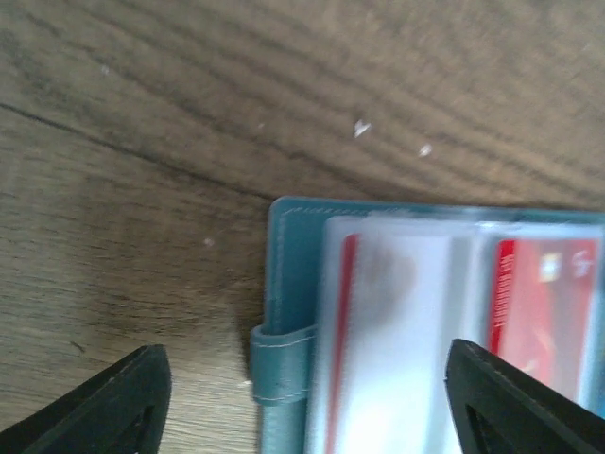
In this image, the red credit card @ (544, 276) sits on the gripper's right.
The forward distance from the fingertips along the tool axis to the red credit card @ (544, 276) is 0.049 metres.
